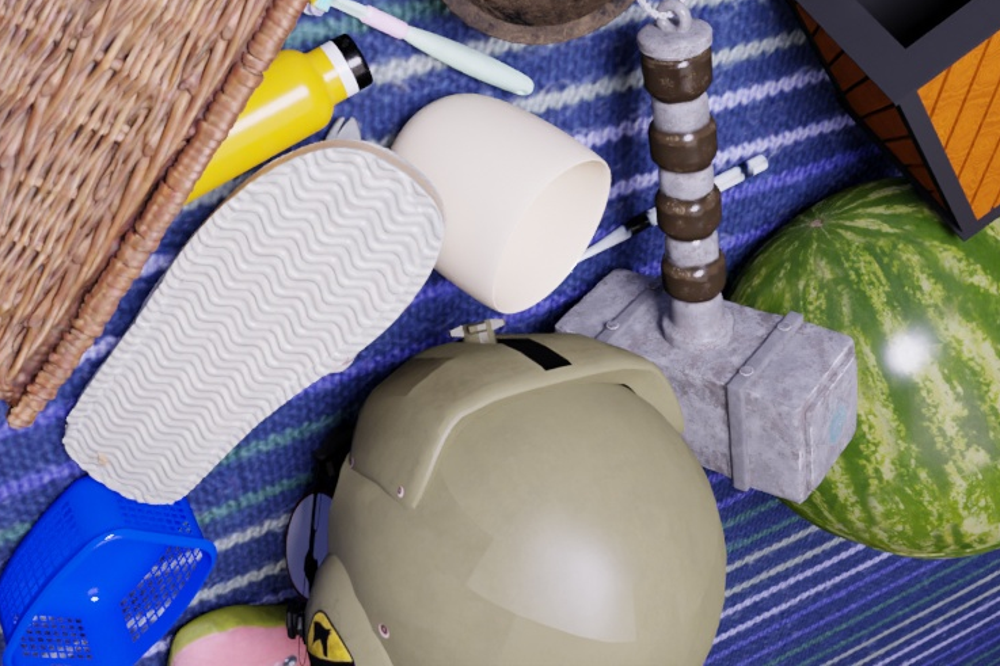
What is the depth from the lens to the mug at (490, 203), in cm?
67.0
